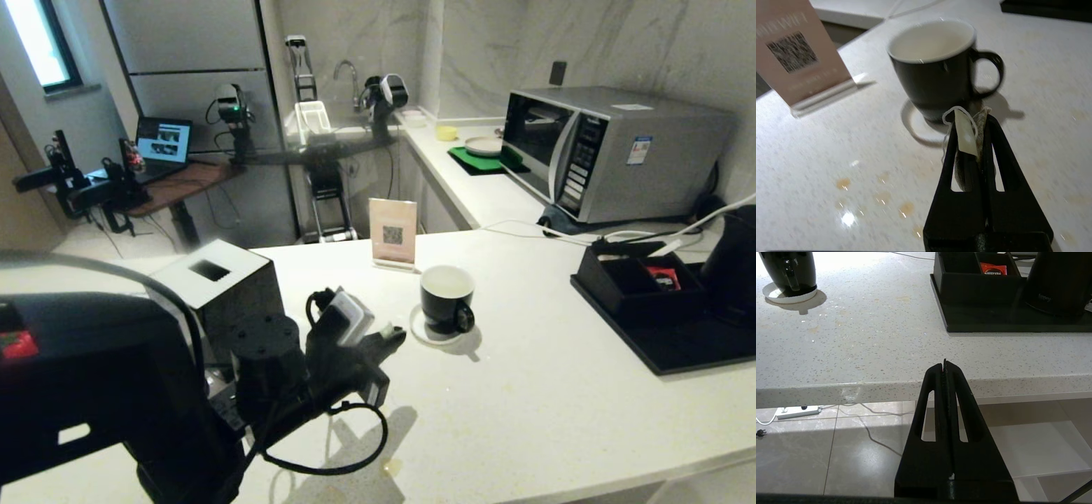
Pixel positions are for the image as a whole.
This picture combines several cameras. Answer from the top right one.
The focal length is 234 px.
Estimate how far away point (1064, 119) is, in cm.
26.1
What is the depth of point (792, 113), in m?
0.343
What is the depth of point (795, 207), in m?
0.234
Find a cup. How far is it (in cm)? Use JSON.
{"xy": [936, 68], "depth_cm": 21.2}
